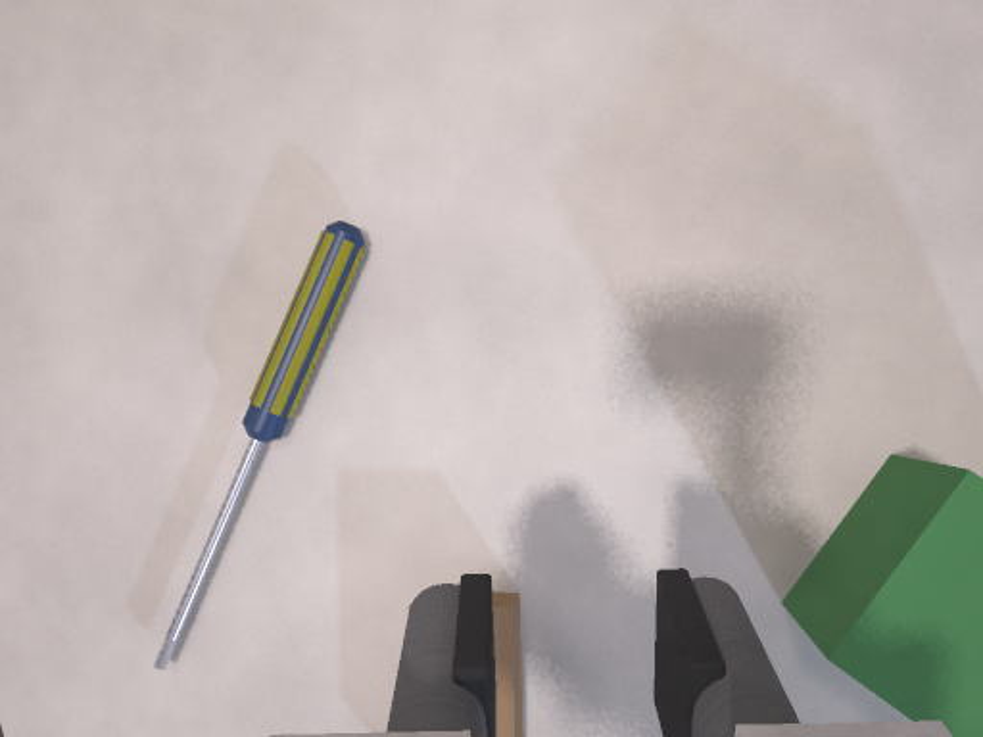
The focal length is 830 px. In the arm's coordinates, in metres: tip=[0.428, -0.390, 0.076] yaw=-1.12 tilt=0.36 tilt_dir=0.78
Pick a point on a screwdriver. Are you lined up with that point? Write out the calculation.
Screwdriver: at (281, 382)
Where the gripper would land: (591, 534)
Error right in the image ≈ -0.091 m
Error up in the image ≈ 0.048 m
Image right, in the arm's axes = (cos(yaw), sin(yaw)) = (cos(-1.12), sin(-1.12)) = (0.436, -0.900)
Image up, in the arm's axes = (-sin(yaw), cos(yaw)) = (0.900, 0.436)
Move = error right × image right + error up × image up = -0.091 × (0.436, -0.900) + 0.048 × (0.900, 0.436) = (0.004, 0.103) m
Target = tip + move = (0.428, -0.390) + (0.004, 0.103) = (0.432, -0.287) m
Distance to move = √(0.004² + 0.103²) = 0.103 m
Lined up (within 0.02 m)? 0.103 ≥ 0.02, so no
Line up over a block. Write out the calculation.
Block: at (905, 594)
Where the gripper would land: (591, 534)
Error right in the image ≈ 0.071 m
Error up in the image ≈ -0.005 m
Image right, in the arm's axes = (cos(yaw), sin(yaw)) = (cos(-1.12), sin(-1.12)) = (0.436, -0.900)
Image up, in the arm's axes = (-sin(yaw), cos(yaw)) = (0.900, 0.436)
Move = error right × image right + error up × image up = 0.071 × (0.436, -0.900) + (-0.005) × (0.900, 0.436) = (0.026, -0.066) m
Target = tip + move = (0.428, -0.390) + (0.026, -0.066) = (0.454, -0.456) m
Distance to move = √(0.026² + (-0.066)²) = 0.071 m
Lined up before moving (within 0.02 m)? 0.071 ≥ 0.02, so no
